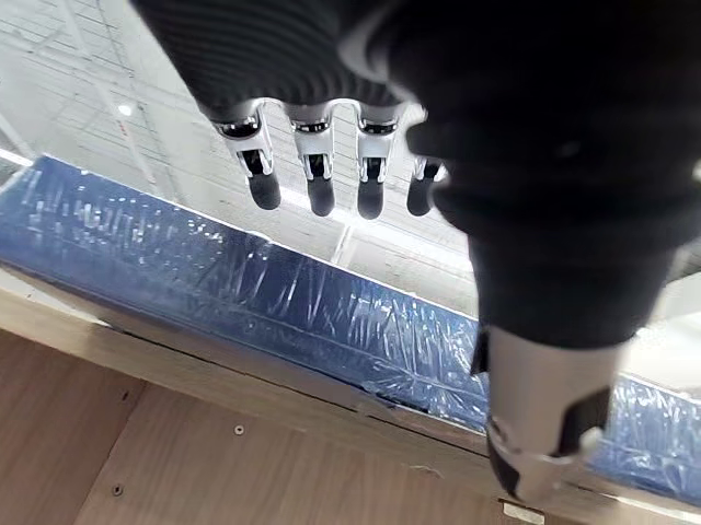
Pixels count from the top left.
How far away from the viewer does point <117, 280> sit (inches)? 4.0 in
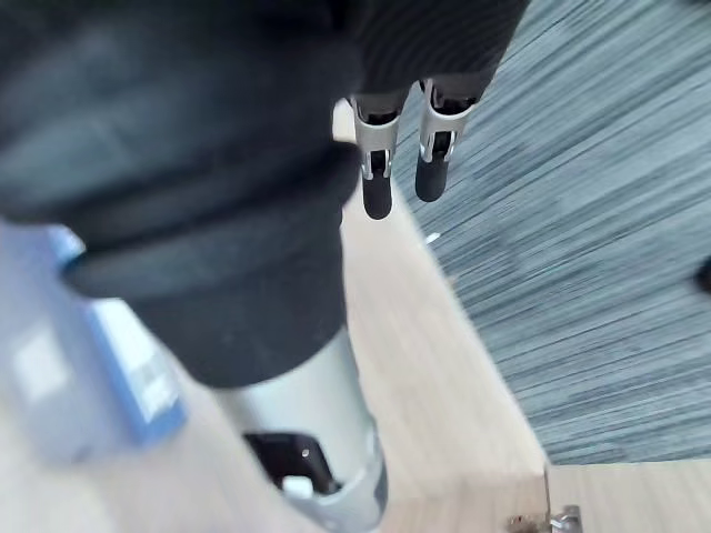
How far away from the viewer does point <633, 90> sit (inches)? 17.5 in
